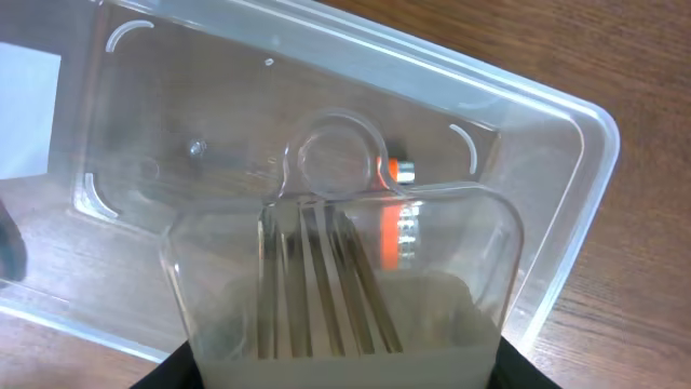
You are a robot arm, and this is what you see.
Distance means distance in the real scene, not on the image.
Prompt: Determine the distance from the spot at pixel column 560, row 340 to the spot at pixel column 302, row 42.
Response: 298 mm

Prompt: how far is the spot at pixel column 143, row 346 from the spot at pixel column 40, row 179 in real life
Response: 157 mm

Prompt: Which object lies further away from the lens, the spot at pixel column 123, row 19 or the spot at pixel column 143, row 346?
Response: the spot at pixel column 143, row 346

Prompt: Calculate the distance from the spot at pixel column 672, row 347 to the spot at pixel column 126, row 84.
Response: 456 mm

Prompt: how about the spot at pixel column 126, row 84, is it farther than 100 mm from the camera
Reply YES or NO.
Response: YES

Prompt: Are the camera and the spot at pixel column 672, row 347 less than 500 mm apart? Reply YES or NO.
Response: YES

